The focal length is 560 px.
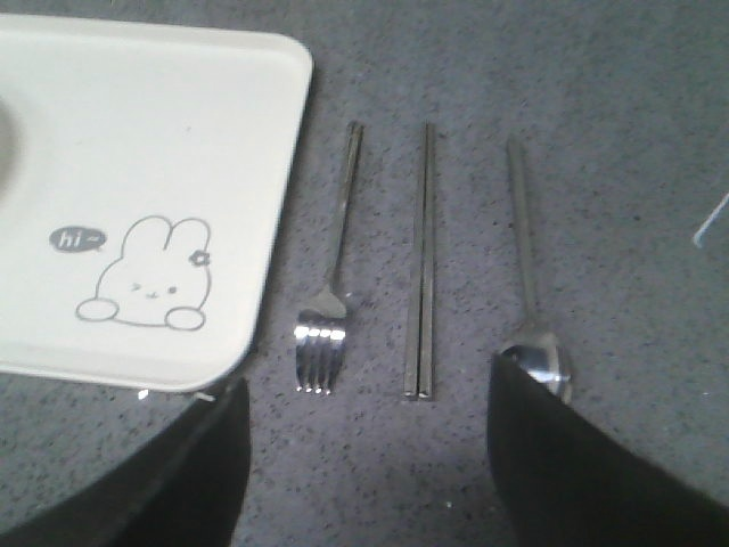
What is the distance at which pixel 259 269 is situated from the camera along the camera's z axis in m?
0.311

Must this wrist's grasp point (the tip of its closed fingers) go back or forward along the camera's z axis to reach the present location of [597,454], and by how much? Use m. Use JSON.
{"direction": "back", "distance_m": 0.037}

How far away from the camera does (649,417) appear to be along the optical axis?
0.271 m

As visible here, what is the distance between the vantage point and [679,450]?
263mm

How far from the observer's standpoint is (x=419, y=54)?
411 millimetres

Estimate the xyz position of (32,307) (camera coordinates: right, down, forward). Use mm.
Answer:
(-174, 25, 299)

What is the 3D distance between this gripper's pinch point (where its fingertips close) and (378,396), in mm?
164

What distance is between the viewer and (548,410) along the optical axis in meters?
0.093

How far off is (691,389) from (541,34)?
0.274m

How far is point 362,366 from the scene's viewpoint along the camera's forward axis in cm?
28.5

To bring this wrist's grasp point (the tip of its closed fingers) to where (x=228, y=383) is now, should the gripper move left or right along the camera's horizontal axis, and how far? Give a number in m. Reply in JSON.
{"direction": "left", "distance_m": 0.028}

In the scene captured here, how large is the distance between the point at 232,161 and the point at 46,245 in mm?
116

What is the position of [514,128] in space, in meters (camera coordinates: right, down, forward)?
(0.101, -0.087, 0.371)

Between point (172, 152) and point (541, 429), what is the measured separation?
320 millimetres

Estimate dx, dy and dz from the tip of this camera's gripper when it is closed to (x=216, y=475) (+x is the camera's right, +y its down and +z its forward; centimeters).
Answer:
(-2.7, 0.4, -2.3)

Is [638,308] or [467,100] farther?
[467,100]

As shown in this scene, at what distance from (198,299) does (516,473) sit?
23.3 centimetres

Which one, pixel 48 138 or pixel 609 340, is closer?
pixel 609 340

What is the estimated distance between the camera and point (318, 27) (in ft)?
1.399

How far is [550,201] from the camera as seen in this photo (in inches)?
13.34

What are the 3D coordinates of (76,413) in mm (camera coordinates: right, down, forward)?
(-137, 74, 272)

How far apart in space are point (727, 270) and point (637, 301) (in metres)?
0.058

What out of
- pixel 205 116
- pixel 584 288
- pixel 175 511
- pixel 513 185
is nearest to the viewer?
pixel 175 511

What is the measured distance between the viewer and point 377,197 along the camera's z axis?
0.341 m

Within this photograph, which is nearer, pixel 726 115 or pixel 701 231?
pixel 701 231

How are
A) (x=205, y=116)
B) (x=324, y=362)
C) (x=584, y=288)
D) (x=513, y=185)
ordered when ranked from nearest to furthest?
(x=324, y=362)
(x=584, y=288)
(x=513, y=185)
(x=205, y=116)

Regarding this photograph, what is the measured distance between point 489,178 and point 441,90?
8.2cm
